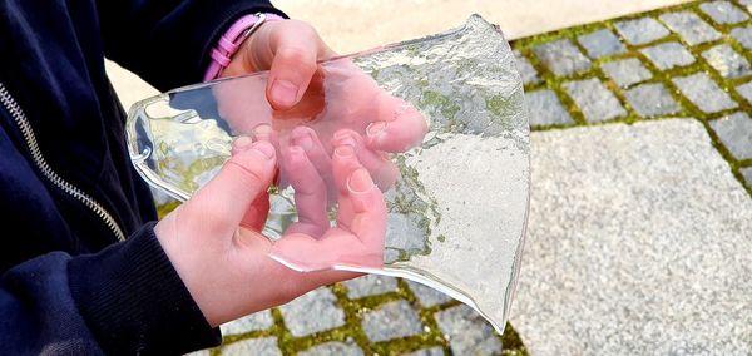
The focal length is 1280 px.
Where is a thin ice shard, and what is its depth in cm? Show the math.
Position in the image: (436, 177)
Edges: (132, 120), (527, 181)
Size in pixels = √((527 - 132)² + (181 - 120)²) = 400 px
Real size ≈ 25.7 cm
Distance = focal length · real size / size in pixels = 1280 · 25.7 / 400 = 82.2 cm
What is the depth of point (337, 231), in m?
0.764
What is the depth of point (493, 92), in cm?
84.4
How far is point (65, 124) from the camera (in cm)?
87.1
